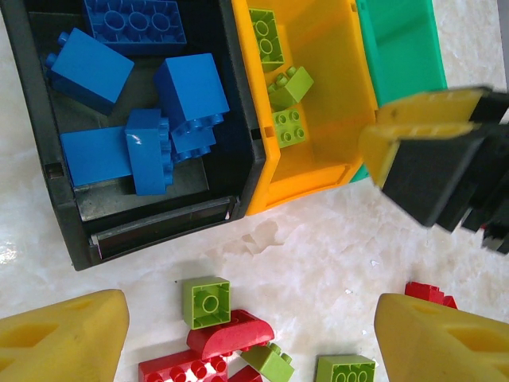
Give me the in-plane correction for aiming the gripper at the orange-yellow bin located at (x=320, y=37). (Unit: inches) Digits only. Positive means right and up. (2.4, 3.0)
Which way should the end effector shift to line up with the black bin located at (x=209, y=192), left or right? left
Give the along-axis distance from the fingertip plane to the orange-yellow bin located at (x=320, y=37). (Unit: inches) Digits only. 9.5
Distance from the jaw tips to the black bin located at (x=209, y=192) along the approach axis (inches)? Digits only. 6.4
